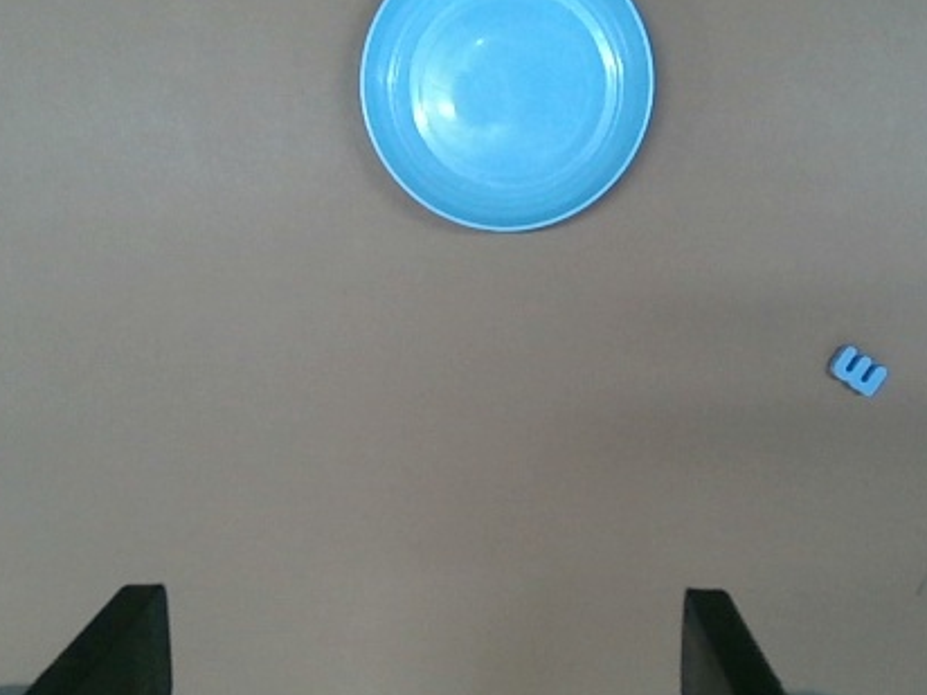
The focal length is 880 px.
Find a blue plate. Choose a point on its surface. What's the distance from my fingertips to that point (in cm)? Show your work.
Where the fingertips would meet: pixel (424, 638), depth ≈ 16.4 cm
Blue plate: pixel (509, 52), depth ≈ 60.7 cm
Forward = object depth - fingertip depth = 60.7 - 16.4 = 44.3 cm
Right of the fingertips ≈ 3.1 cm
Down from the fingertips ≈ -24.1 cm
Total distance = √(forward² + right² + down²) = √(44.3² + 3.1² + (-24.1)²) = 50.5 cm
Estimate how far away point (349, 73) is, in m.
0.62
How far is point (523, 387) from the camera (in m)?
0.64
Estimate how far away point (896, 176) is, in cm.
62.3
